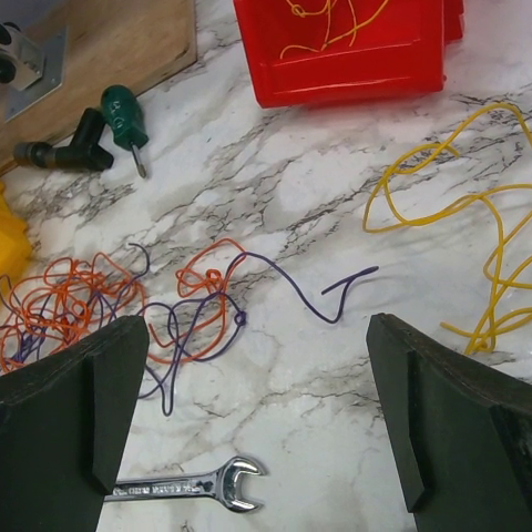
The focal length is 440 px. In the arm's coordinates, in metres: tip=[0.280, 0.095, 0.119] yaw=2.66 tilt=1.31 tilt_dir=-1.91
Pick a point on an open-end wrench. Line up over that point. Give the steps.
Open-end wrench: pixel (218, 484)
Spot straight below the gripper: (358, 371)
Gap right in the picture: about -0.088 m
Gap up in the picture: about -0.057 m
Picture right, in the arm's axes = (cos(yaw), sin(yaw)) = (cos(2.66), sin(2.66)) = (-0.886, 0.463)
Picture up, in the arm's axes = (-sin(yaw), cos(yaw)) = (-0.463, -0.886)
Move = gap right * picture right + gap up * picture up = -0.088 * (-0.886, 0.463) + (-0.057) * (-0.463, -0.886) = (0.104, 0.010) m
Goal = tip + move = (0.280, 0.095) + (0.104, 0.010) = (0.384, 0.105) m
Distance to move = sqrt(0.104^2 + 0.010^2) = 0.104 m
Lined up already (within 0.02 m)? 0.104 >= 0.02, so no
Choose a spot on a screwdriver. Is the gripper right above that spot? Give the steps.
Screwdriver: pixel (122, 111)
Spot straight below the gripper: (358, 371)
Gap right in the picture: about -0.178 m
Gap up in the picture: about 0.232 m
Picture right, in the arm's axes = (cos(yaw), sin(yaw)) = (cos(2.66), sin(2.66)) = (-0.886, 0.463)
Picture up, in the arm's axes = (-sin(yaw), cos(yaw)) = (-0.463, -0.886)
Move = gap right * picture right + gap up * picture up = -0.178 * (-0.886, 0.463) + 0.232 * (-0.463, -0.886) = (0.050, -0.288) m
Goal = tip + move = (0.280, 0.095) + (0.050, -0.288) = (0.330, -0.193) m
Distance to move = sqrt(0.050^2 + (-0.288)^2) = 0.292 m
Lined up (within 0.02 m)? 0.292 >= 0.02, so no
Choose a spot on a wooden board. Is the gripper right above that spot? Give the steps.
Wooden board: pixel (132, 43)
Spot straight below the gripper: (358, 371)
Gap right in the picture: about -0.193 m
Gap up in the picture: about 0.335 m
Picture right, in the arm's axes = (cos(yaw), sin(yaw)) = (cos(2.66), sin(2.66)) = (-0.886, 0.463)
Picture up, in the arm's axes = (-sin(yaw), cos(yaw)) = (-0.463, -0.886)
Move = gap right * picture right + gap up * picture up = -0.193 * (-0.886, 0.463) + 0.335 * (-0.463, -0.886) = (0.016, -0.386) m
Goal = tip + move = (0.280, 0.095) + (0.016, -0.386) = (0.296, -0.291) m
Distance to move = sqrt(0.016^2 + (-0.386)^2) = 0.386 m
Lined up (within 0.02 m)? 0.386 >= 0.02, so no
